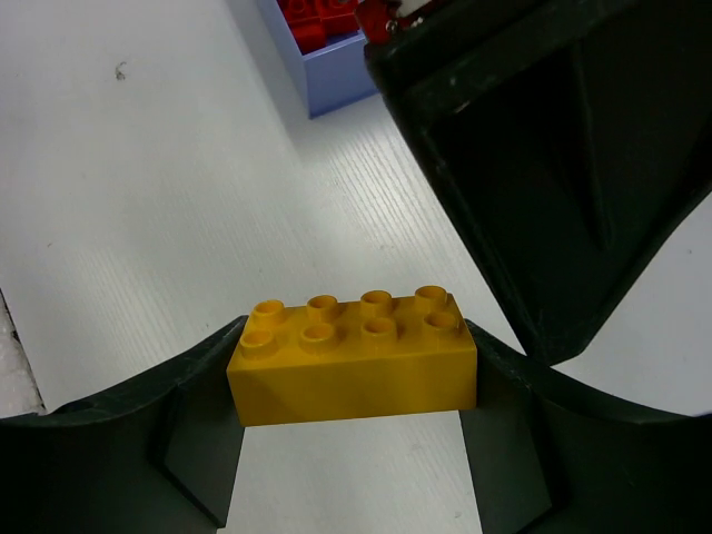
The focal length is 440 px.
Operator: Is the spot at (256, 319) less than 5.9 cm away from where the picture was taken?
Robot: no
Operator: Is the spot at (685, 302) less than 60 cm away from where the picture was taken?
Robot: yes
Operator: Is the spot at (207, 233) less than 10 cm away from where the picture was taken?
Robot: no
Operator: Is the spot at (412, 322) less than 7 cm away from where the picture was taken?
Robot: no
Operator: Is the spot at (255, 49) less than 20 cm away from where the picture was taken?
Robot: no
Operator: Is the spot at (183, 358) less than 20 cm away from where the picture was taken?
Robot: yes
